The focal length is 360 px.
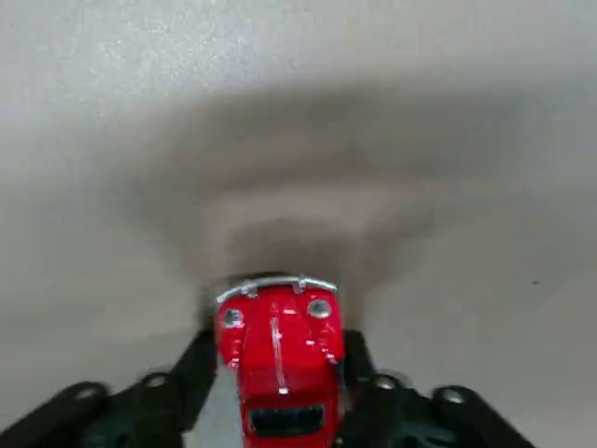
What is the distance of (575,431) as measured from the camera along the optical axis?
0.166 m

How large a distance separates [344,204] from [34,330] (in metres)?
0.142

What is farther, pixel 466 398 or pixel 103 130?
pixel 103 130

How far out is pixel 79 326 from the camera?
0.152 m

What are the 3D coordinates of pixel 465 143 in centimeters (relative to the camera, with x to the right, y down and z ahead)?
(5.6, -2.9, 12.1)

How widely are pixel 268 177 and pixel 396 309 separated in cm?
7.3

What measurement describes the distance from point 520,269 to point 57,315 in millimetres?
187

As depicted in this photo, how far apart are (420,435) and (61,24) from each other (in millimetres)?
159

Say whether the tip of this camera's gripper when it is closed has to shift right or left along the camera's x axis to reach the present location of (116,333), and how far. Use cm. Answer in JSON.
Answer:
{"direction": "left", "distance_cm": 7.0}

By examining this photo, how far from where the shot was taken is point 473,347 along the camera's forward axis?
151mm

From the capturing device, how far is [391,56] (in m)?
0.112

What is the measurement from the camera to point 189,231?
0.443ft

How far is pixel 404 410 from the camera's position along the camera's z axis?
9.7cm

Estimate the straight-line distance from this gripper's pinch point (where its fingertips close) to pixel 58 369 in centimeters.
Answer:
10.1

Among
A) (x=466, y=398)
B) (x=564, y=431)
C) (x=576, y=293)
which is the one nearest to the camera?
(x=466, y=398)

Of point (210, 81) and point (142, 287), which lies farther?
point (142, 287)

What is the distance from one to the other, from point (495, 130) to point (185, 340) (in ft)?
0.469

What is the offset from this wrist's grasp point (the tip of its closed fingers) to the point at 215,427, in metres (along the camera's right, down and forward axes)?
(-0.032, 0.044, 0.015)

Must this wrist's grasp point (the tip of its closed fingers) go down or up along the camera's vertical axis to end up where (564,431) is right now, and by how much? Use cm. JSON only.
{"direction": "down", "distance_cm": 4.3}

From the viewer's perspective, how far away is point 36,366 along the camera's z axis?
0.160m

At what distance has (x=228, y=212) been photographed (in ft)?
0.433

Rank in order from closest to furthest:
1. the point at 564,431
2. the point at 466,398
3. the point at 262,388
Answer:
the point at 466,398, the point at 262,388, the point at 564,431

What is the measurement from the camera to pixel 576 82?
114 mm

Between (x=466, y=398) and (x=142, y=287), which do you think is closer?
(x=466, y=398)

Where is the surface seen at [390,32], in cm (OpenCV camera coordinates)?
(2.8, -6.0, 11.0)

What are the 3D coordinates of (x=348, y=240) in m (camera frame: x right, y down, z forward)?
(0.018, 0.004, 0.135)

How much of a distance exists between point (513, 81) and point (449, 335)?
0.098 meters
